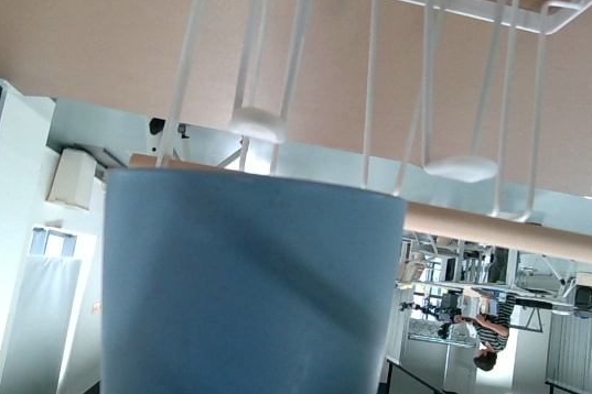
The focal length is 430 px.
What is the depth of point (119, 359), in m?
0.092
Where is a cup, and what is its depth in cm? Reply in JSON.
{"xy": [249, 337], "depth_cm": 8.3}
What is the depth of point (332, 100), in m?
0.472
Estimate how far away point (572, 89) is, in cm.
37.7
